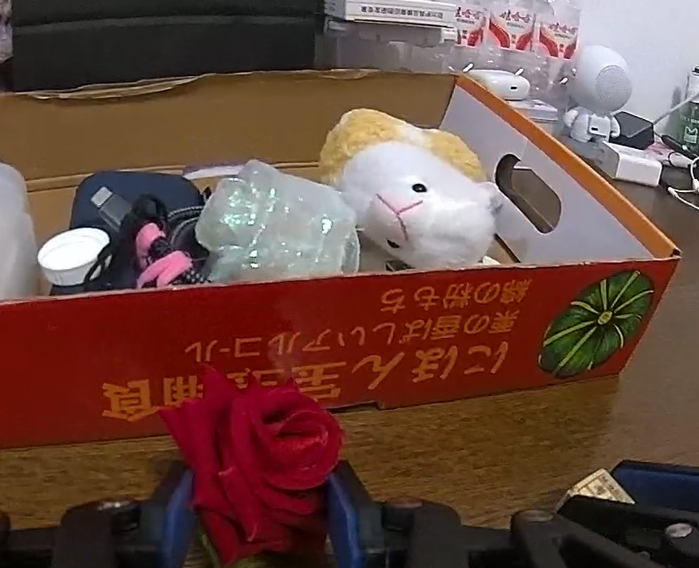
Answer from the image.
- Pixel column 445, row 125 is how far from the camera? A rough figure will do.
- 0.42m.
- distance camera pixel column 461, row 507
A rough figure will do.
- 0.20m.
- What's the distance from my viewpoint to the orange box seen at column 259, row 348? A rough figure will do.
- 0.19m.
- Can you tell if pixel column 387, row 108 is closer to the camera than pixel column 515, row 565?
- No.
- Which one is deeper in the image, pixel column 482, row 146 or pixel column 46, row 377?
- Pixel column 482, row 146.
